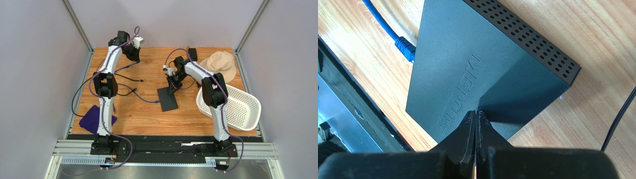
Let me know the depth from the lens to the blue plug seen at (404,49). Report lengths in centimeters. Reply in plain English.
The camera is separated from the blue plug seen at (404,49) by 18.3 cm.
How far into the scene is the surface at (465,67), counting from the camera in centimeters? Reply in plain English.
The image puts the surface at (465,67) at a depth of 13.3 cm.
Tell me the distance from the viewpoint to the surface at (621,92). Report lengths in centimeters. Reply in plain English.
The range from the camera to the surface at (621,92) is 10.9 cm.
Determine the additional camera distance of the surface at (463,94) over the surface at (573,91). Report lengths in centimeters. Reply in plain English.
From the viewpoint, the surface at (463,94) is farther than the surface at (573,91) by approximately 2.3 cm.
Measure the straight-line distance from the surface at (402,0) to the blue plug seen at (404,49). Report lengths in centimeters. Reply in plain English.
The estimated distance from the blue plug seen at (404,49) to the surface at (402,0) is 4.3 cm.
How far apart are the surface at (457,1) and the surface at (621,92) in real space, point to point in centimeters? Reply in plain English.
The Euclidean distance from the surface at (457,1) to the surface at (621,92) measures 10.3 cm.
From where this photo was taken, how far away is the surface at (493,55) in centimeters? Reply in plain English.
In this image, the depth of the surface at (493,55) is roughly 11.6 cm.
